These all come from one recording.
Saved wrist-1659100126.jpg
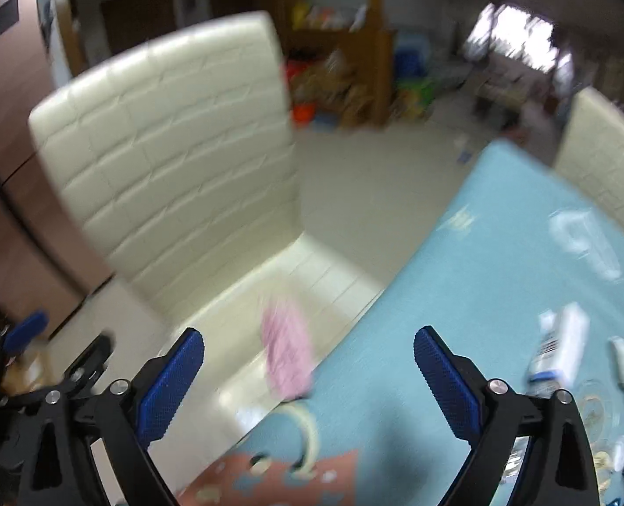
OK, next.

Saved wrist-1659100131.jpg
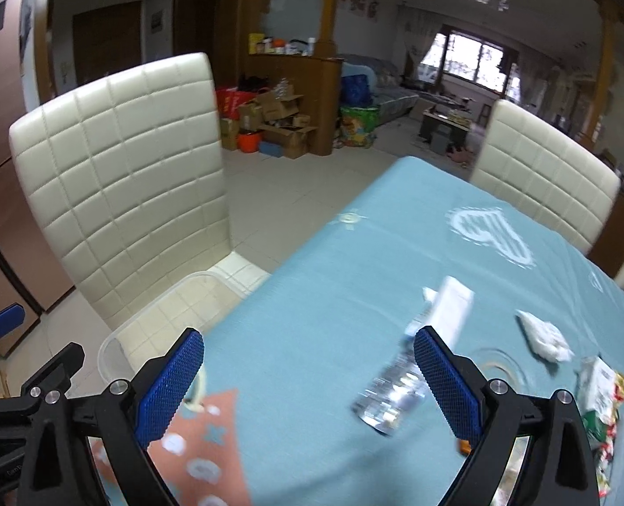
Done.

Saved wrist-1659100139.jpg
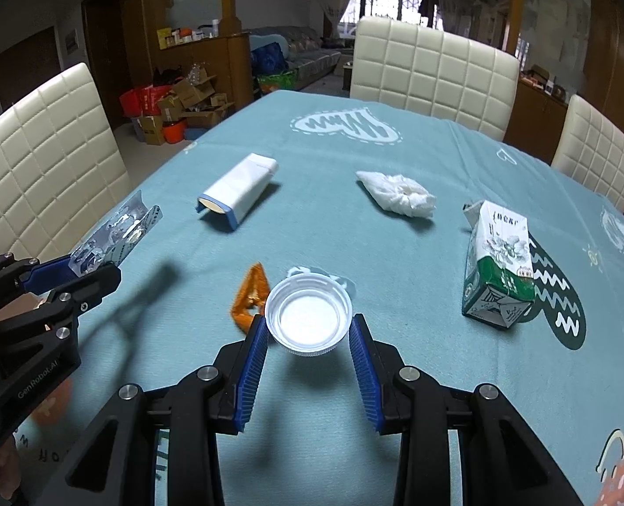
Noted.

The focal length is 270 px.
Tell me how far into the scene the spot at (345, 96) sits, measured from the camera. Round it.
The camera is separated from the spot at (345, 96) by 278 centimetres.
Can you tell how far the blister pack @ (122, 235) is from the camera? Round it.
The blister pack @ (122, 235) is at a depth of 14 centimetres.
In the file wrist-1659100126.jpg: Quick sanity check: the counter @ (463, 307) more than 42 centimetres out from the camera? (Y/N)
N.
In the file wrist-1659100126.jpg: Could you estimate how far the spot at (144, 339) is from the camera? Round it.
Relative to the camera, the spot at (144, 339) sits at a depth of 97 centimetres.
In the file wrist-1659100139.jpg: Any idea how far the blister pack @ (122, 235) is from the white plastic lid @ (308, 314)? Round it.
The real-world distance between the blister pack @ (122, 235) and the white plastic lid @ (308, 314) is approximately 13 centimetres.
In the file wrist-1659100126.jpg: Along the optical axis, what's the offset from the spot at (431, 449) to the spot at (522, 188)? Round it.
Relative to the spot at (431, 449), the spot at (522, 188) is further back by 17 centimetres.
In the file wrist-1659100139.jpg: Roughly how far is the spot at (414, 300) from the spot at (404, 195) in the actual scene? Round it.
Measured point to point, the spot at (414, 300) and the spot at (404, 195) are 10 centimetres apart.
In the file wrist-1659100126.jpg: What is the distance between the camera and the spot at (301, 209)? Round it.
The range from the camera to the spot at (301, 209) is 141 centimetres.
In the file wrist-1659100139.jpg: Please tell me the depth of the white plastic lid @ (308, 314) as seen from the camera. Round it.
The distance between the lens and the white plastic lid @ (308, 314) is 13 centimetres.
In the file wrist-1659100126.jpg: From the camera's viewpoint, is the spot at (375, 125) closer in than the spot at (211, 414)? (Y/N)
N.
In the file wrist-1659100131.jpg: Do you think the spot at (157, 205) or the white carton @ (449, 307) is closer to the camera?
Of the spot at (157, 205) and the white carton @ (449, 307), the camera is closer to the white carton @ (449, 307).
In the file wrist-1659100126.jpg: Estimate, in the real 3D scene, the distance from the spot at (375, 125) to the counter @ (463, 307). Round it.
The distance of the spot at (375, 125) from the counter @ (463, 307) is about 216 centimetres.
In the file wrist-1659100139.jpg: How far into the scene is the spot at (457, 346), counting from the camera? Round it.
Measured from the camera, the spot at (457, 346) is 16 centimetres away.
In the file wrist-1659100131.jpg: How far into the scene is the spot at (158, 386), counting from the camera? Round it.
The range from the camera to the spot at (158, 386) is 7 centimetres.
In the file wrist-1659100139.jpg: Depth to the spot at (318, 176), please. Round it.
The camera sees the spot at (318, 176) at a depth of 28 centimetres.
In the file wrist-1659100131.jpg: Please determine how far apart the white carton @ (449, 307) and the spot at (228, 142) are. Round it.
Straight-line distance, the white carton @ (449, 307) to the spot at (228, 142): 243 centimetres.
